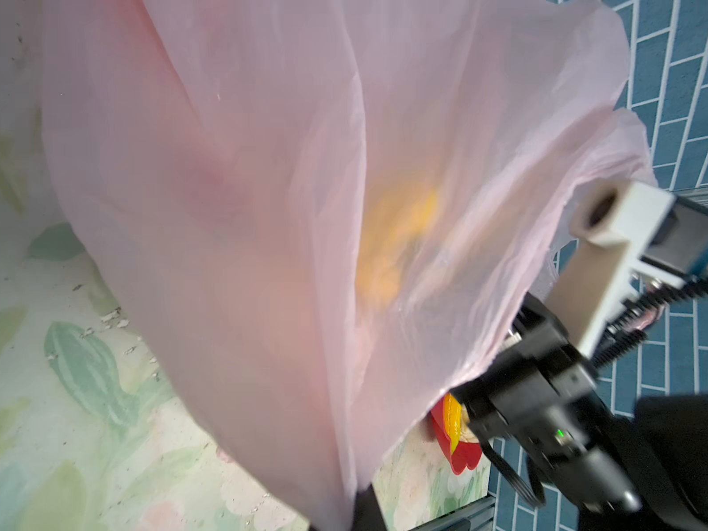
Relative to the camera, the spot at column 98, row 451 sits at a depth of 15 centimeters.
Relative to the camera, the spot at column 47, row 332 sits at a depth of 14 centimeters.
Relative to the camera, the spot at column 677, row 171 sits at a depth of 70 centimeters.
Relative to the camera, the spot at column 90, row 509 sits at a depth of 14 centimeters.
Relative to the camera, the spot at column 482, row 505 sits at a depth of 64 centimeters.
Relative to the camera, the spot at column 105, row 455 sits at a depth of 15 centimeters.
